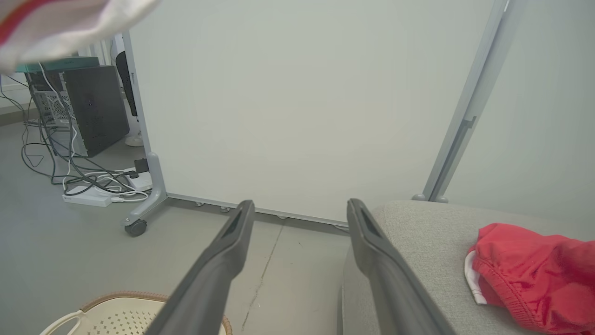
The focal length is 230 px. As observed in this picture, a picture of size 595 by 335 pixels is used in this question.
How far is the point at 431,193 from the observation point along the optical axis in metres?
0.748

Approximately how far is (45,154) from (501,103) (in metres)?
2.084

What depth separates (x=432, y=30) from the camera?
21.44 inches

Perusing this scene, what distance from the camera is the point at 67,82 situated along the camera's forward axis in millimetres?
1071

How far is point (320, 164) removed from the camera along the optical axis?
2.463 feet

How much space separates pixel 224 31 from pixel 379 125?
50.3 cm

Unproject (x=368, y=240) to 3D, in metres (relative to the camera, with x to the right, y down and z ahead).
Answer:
(0.025, 0.019, 0.079)

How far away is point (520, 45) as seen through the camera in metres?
0.525

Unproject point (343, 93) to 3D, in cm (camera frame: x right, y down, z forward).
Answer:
(12.8, -26.3, 64.1)

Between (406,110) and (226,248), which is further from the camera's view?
(406,110)

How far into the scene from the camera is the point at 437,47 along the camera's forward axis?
1.838 feet

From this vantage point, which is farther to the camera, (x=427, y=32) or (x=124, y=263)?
(x=124, y=263)

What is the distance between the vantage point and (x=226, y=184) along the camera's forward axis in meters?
0.836

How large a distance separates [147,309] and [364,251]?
536 mm

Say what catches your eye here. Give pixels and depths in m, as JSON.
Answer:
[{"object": "seat", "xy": [418, 223], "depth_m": 0.402}, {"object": "basket", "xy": [121, 316], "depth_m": 0.445}, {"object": "red garment", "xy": [535, 270], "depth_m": 0.234}]

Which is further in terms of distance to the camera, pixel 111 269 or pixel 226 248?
pixel 111 269

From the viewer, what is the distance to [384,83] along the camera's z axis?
615 mm

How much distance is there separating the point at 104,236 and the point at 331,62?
0.922 metres
